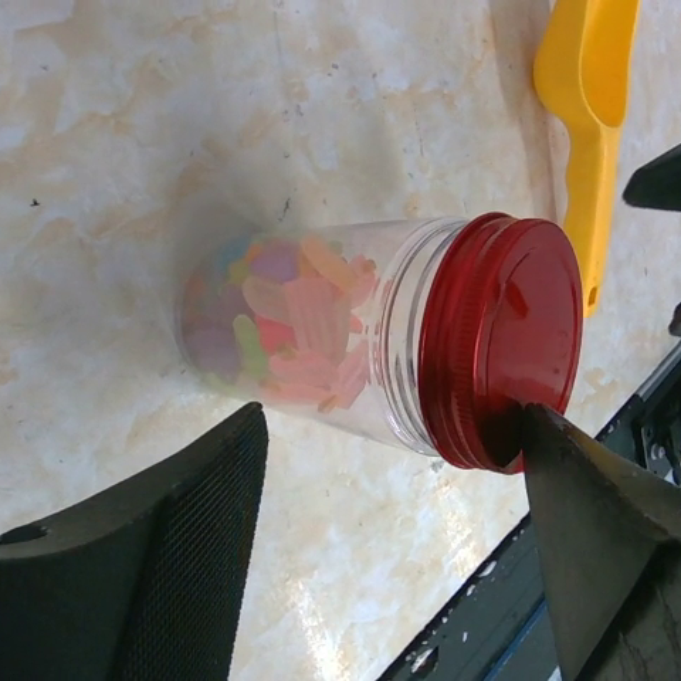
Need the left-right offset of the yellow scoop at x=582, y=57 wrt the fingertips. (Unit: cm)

9.6 centimetres right

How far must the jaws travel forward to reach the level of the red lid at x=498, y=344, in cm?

0.7 centimetres

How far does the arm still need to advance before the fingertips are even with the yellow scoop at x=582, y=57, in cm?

23.2 centimetres

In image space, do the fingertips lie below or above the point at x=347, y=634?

Above

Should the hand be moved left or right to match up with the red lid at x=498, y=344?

Right

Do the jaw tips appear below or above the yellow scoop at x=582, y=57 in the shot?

Below

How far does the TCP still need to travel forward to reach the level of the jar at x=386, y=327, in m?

0.016 metres

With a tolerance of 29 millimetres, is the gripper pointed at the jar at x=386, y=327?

Yes

